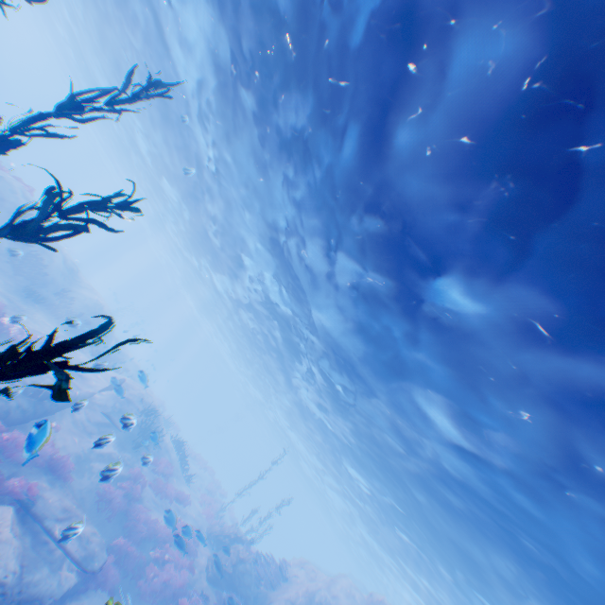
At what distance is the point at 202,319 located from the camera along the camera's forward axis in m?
59.8

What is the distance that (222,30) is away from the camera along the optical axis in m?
10.5

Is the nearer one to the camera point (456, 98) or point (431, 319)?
point (456, 98)

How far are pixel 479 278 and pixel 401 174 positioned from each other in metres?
3.18

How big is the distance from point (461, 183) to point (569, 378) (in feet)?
16.0

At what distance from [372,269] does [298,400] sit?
68.1ft

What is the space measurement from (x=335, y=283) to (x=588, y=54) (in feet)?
30.3

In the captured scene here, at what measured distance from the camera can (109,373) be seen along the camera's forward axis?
65.6ft

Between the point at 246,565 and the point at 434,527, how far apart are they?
1049 centimetres

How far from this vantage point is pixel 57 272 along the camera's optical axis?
2141cm

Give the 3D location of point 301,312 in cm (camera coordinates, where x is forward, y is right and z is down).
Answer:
(1722, -8, 56)

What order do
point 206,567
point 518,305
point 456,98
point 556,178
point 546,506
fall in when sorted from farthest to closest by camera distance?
point 206,567, point 546,506, point 518,305, point 456,98, point 556,178

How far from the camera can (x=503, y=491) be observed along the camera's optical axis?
10.4 metres

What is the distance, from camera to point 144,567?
13.5 metres

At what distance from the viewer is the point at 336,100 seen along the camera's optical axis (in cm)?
809

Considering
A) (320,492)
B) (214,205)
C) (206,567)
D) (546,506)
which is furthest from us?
(320,492)

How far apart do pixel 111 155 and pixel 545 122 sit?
6328 cm

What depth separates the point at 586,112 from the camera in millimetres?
4500

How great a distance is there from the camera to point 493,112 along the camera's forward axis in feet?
17.8

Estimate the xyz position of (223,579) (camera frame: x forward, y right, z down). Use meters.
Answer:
(15.74, -4.11, 14.39)

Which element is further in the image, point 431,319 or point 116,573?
point 116,573

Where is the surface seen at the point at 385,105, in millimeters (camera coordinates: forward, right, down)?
(7020, 1919, -4574)

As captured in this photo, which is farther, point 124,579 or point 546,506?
point 124,579
